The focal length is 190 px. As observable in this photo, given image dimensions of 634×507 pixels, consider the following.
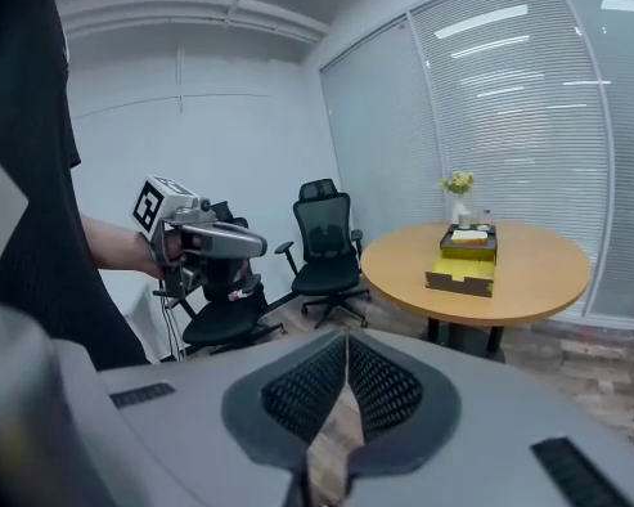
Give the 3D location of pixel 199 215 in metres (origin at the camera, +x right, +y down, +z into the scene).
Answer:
(-0.170, -0.051, 0.261)

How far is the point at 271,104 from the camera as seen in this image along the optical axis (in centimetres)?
167.3

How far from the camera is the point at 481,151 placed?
0.84 metres

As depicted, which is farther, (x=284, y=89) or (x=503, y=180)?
(x=284, y=89)

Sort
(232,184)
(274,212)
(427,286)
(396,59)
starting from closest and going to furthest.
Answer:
(427,286) < (396,59) < (232,184) < (274,212)

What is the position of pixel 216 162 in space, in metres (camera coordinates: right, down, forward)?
(-0.897, -0.762, 1.522)

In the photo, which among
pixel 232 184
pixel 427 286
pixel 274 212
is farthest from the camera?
pixel 274 212

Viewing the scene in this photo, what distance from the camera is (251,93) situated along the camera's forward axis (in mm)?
1544

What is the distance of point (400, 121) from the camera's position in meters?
1.21

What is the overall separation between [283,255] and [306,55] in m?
2.35

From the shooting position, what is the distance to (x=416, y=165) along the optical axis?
1.26 meters

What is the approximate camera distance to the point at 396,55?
0.96 meters

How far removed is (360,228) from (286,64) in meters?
2.12

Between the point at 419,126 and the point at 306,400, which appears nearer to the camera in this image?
the point at 306,400

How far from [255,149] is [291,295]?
1514 millimetres

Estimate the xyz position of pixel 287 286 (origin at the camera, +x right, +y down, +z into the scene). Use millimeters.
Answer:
(-317, 349, 2077)

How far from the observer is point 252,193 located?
173.6 centimetres

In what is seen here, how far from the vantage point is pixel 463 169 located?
3.218 feet

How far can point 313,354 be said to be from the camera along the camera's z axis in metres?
0.08

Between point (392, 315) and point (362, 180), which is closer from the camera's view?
point (392, 315)

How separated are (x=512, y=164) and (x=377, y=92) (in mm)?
1202

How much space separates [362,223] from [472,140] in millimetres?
1286

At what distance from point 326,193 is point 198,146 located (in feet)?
3.91
